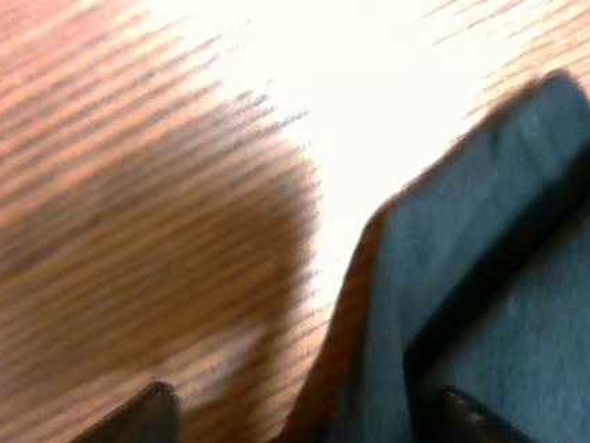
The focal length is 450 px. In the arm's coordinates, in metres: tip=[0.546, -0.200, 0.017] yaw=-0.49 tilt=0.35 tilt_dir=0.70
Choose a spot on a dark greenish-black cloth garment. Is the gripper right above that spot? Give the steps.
Dark greenish-black cloth garment: pixel (560, 304)
Where the gripper would land: (298, 371)
Offset right in the image ≈ 0.059 m
Offset up in the image ≈ 0.020 m
Image right, in the arm's axes = (cos(yaw), sin(yaw)) = (cos(-0.49), sin(-0.49)) = (0.882, -0.471)
Image up, in the arm's axes = (-sin(yaw), cos(yaw)) = (0.471, 0.882)
Move = offset right × image right + offset up × image up = 0.059 × (0.882, -0.471) + 0.020 × (0.471, 0.882) = (0.061, -0.010) m
Goal = tip + move = (0.546, -0.200) + (0.061, -0.010) = (0.607, -0.210) m
Distance to move = √(0.061² + (-0.010)²) = 0.062 m
Lined up (within 0.02 m)? 0.062 ≥ 0.02, so no
